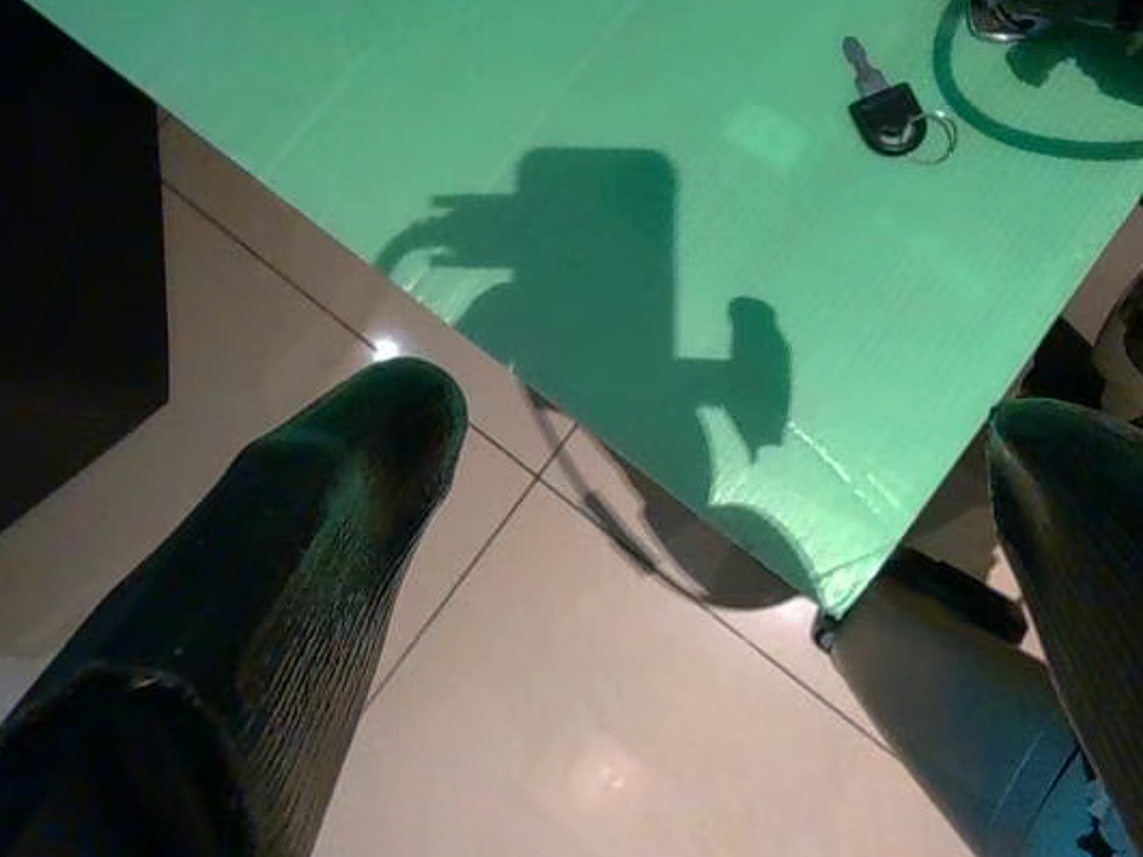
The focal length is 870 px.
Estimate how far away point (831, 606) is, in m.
0.246
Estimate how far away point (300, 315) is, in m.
0.827
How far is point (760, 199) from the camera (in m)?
0.259
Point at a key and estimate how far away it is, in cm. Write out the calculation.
Location: (887, 115)
Endpoints: (848, 37), (906, 152)
Size in pixels = sqrt((906 - 848)^2 + (152 - 37)^2) = 129 px
Physical size: about 4.1 cm
Depth = focal length * physical size / size in pixels = 870 * 4.1 / 129 = 27.7 cm
